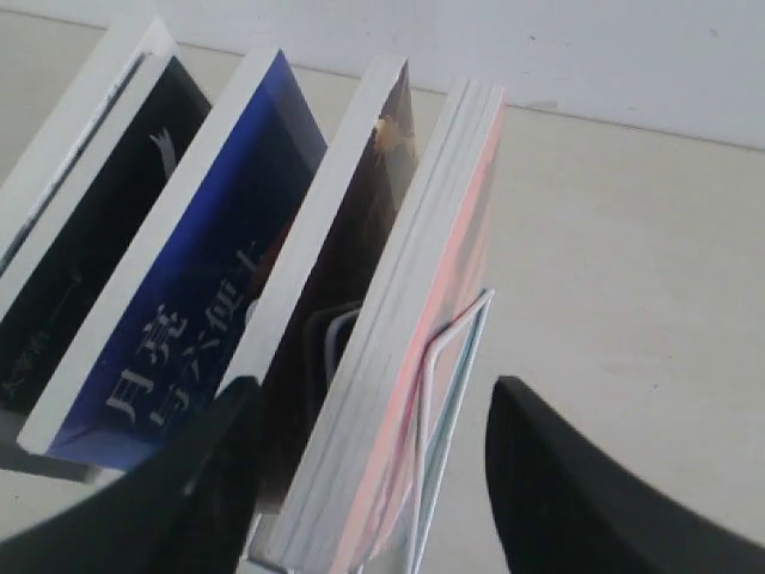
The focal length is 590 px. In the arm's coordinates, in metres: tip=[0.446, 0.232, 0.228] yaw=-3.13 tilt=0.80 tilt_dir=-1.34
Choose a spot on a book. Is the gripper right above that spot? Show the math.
Book: at (141, 367)
Spot straight below the gripper: (399, 437)
Gap right in the picture ~ -0.081 m
Gap up in the picture ~ 0.024 m
Picture right, in the arm's axes = (cos(yaw), sin(yaw)) = (cos(-3.13), sin(-3.13)) = (-1.000, -0.012)
Picture up, in the arm's axes = (-sin(yaw), cos(yaw)) = (0.012, -1.000)
Move = gap right * picture right + gap up * picture up = -0.081 * (-1.000, -0.012) + 0.024 * (0.012, -1.000) = (0.081, -0.023) m
Goal = tip + move = (0.446, 0.232) + (0.081, -0.023) = (0.527, 0.209) m
Distance to move = sqrt(0.081**2 + (-0.023)**2) = 0.084 m
Lined up (within 0.02 m)? 0.084 >= 0.02, so no
